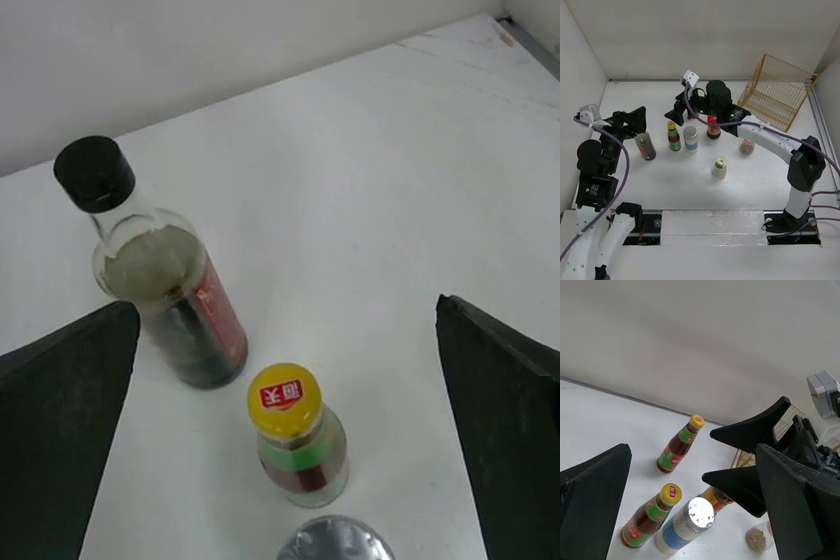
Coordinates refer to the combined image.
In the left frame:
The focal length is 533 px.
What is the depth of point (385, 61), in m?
0.62
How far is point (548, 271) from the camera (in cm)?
45.8
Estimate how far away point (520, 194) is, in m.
0.50
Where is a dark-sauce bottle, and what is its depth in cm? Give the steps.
Position in the image: (162, 298)
Opposite edges: (111, 297), (191, 226)
Size in the image = √((191 − 111)² + (297 − 226)²) = 107 px
Actual size ≈ 6.1 cm
Depth = focal length × actual size / size in the image = 533 × 6.1 / 107 = 30.4 cm
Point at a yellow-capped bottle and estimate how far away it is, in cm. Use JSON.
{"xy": [301, 431], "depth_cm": 22.8}
